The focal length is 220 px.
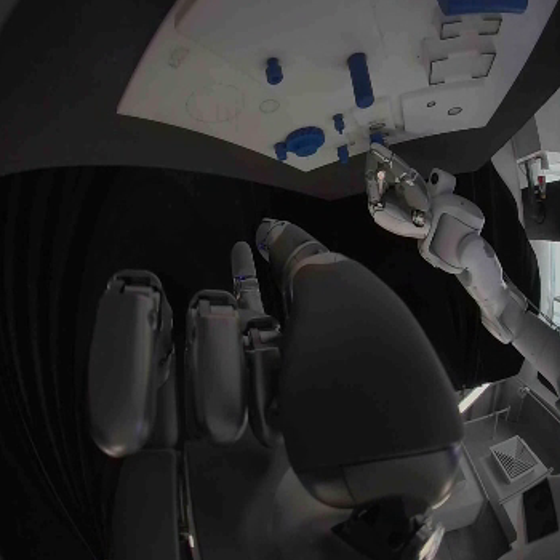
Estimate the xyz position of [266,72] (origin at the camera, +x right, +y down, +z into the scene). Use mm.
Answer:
(-13, -132, 142)

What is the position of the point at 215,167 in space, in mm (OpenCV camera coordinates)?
(-118, -163, 361)

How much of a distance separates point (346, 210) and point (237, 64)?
0.937 m

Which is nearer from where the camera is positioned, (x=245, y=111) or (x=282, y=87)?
(x=282, y=87)

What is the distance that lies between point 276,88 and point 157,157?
7.75 inches

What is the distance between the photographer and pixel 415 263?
956mm

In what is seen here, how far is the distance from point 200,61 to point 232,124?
10.4 centimetres

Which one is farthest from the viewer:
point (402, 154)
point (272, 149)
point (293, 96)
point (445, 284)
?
point (445, 284)

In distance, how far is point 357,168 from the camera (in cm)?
50.6

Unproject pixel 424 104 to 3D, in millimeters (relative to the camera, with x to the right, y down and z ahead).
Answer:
(187, -188, 208)

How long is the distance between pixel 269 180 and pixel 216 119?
0.928 feet

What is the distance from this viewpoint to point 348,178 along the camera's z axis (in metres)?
0.590

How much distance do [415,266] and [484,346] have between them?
67.7 cm

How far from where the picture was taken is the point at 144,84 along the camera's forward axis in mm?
138

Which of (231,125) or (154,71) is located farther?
(231,125)

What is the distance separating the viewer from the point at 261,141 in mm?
301

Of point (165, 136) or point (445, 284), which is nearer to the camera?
point (165, 136)

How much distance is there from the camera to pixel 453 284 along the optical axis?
93.1cm

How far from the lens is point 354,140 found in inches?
12.90

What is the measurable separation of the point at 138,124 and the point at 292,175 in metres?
0.368

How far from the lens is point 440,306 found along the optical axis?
946mm

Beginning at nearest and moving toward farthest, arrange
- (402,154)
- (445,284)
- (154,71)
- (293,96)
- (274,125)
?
(154,71) → (293,96) → (274,125) → (402,154) → (445,284)

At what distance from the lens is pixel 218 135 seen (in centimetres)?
26.0
